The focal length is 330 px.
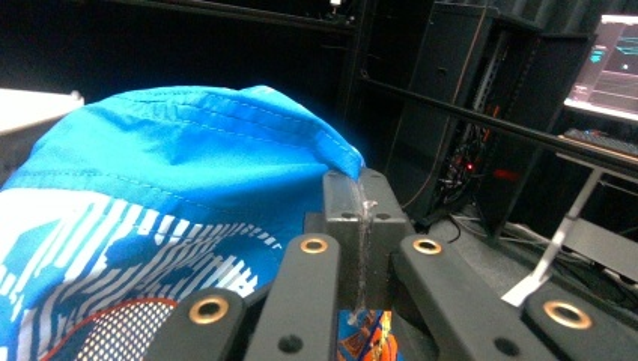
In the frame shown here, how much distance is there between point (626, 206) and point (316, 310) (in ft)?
6.714

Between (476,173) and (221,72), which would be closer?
(221,72)

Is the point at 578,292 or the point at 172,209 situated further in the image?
the point at 578,292

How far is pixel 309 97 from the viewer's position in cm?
146.3

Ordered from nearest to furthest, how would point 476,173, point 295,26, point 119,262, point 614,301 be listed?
point 119,262, point 295,26, point 614,301, point 476,173

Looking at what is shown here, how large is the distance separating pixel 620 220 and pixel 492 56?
40.18 inches

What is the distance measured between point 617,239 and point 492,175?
0.663 m

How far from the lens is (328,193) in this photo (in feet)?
0.313

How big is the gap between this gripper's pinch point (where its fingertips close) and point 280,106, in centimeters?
4.1

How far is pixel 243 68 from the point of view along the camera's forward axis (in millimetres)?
1208

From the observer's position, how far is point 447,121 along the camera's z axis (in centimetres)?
142.3

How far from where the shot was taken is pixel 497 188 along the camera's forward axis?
5.891 feet

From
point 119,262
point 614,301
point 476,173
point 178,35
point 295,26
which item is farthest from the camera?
point 476,173

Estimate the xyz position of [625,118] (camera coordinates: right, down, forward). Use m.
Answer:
(1.173, -0.237, 1.243)

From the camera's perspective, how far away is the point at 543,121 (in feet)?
4.796

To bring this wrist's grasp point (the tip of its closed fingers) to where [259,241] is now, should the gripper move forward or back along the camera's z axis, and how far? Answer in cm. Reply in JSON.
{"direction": "forward", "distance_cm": 2.4}

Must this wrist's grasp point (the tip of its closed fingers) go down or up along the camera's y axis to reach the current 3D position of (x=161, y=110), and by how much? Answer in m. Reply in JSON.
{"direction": "up", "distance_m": 0.030}

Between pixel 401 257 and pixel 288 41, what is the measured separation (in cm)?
132.6

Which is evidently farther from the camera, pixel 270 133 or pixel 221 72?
pixel 221 72

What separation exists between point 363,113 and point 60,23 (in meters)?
1.220

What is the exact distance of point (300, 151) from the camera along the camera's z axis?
128mm

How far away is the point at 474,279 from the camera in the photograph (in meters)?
0.062

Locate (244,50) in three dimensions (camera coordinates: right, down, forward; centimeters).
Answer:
(-26.6, -46.8, 117.8)

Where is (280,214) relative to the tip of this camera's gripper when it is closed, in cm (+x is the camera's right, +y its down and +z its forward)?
(-2.4, 0.7, 2.2)

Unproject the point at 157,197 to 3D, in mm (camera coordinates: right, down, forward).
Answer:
(-57, 6, 116)

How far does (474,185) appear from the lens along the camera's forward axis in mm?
2078

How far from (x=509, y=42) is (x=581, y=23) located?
33.3 centimetres
